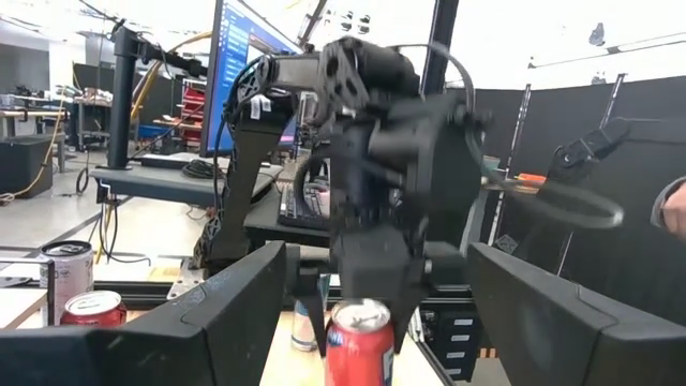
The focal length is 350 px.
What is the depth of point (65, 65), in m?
4.342
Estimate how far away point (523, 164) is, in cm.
279.7
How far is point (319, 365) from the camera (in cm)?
53.6
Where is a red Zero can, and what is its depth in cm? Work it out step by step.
Pixel: (360, 330)
Opposite edges: (327, 342), (392, 342)
Size in pixels = 392 − 327 = 65 px
True size ≈ 5.7 cm
Depth = focal length × true size / size in pixels = 350 × 5.7 / 65 = 30.7 cm
